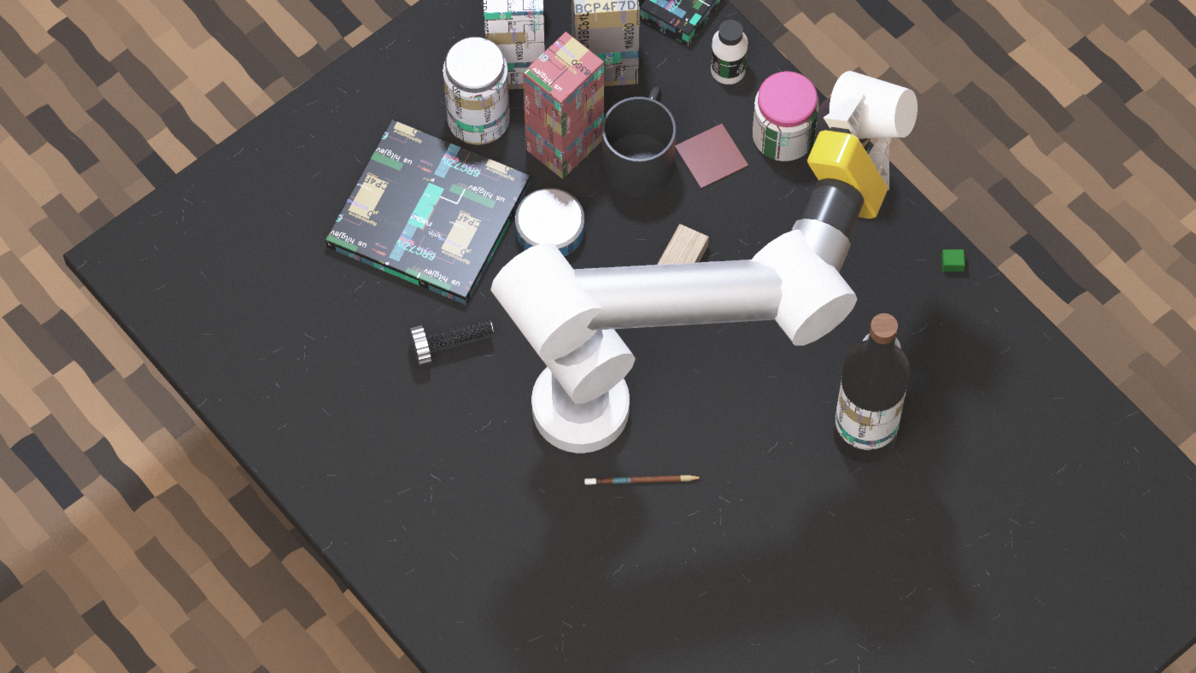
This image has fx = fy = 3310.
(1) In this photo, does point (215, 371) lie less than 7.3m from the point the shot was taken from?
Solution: Yes
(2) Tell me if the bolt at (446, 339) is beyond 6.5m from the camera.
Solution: No
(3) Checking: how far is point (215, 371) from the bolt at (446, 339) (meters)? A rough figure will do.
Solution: Approx. 0.3m
